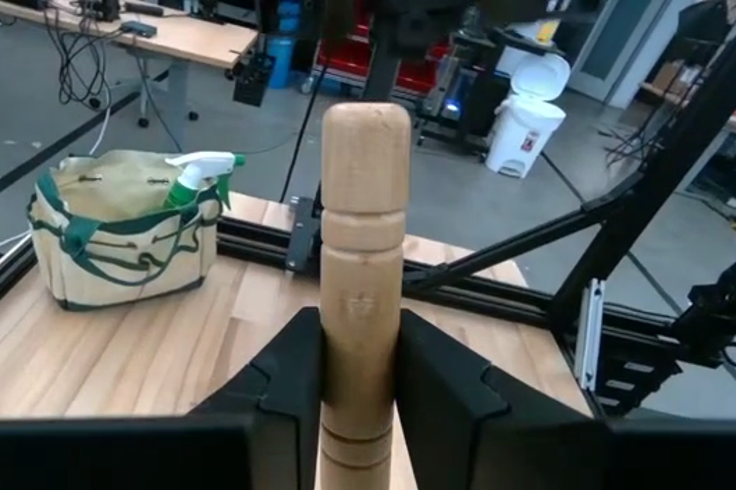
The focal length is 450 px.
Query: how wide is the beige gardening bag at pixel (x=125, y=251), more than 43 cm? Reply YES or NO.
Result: NO
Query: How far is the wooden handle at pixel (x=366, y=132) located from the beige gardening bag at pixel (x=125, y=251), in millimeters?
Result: 415 mm
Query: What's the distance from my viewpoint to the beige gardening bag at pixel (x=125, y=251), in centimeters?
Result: 44.6 cm
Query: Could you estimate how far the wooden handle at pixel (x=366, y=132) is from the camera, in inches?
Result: 3.3 in
